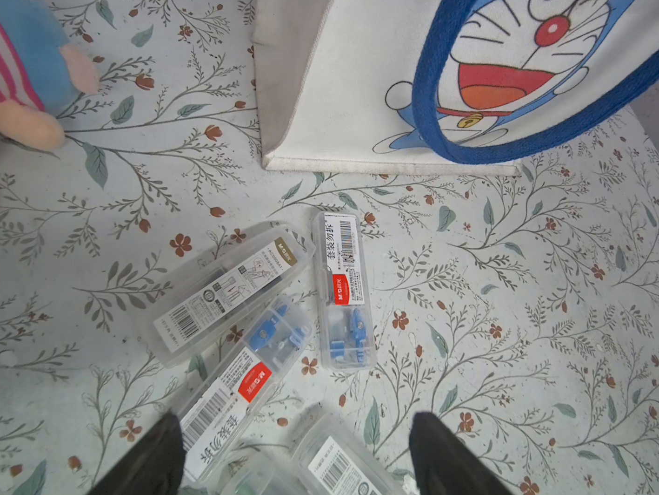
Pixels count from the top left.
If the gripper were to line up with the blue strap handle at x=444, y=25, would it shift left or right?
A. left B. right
B
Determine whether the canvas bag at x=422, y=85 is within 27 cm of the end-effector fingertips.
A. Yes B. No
A
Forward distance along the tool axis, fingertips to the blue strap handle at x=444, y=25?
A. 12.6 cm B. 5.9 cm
A
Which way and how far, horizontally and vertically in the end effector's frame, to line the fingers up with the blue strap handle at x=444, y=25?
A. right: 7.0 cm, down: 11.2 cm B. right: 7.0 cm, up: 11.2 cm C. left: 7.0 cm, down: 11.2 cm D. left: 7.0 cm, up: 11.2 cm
B
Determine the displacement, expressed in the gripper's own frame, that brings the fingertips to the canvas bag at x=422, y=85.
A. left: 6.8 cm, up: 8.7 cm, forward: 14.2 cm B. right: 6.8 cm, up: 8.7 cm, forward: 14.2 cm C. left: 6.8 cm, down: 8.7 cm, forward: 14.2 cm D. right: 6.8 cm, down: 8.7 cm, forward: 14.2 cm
B
